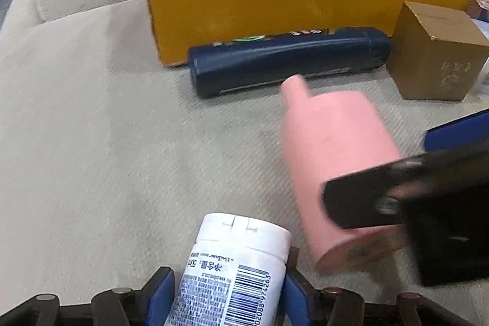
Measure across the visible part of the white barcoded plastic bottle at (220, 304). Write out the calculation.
True size ≈ 3.7 cm
Endpoints: (175, 296), (276, 316)
Apparent size = √((276 − 175)² + (316 − 296)²) = 103 px
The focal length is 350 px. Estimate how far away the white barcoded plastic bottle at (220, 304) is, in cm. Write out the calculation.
Distance = focal length × true size ÷ apparent size = 350 × 3.7 ÷ 103 = 12.6 cm
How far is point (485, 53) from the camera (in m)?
0.159
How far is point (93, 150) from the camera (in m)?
0.183
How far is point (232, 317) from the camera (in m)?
0.114
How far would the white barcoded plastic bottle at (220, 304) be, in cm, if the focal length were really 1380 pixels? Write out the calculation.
Distance = focal length × true size ÷ apparent size = 1380 × 3.7 ÷ 103 = 49.6 cm
